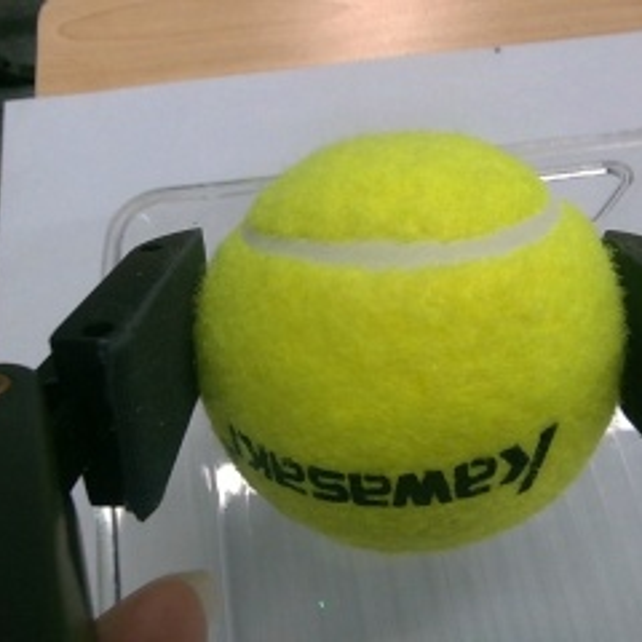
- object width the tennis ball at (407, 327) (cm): 6.9
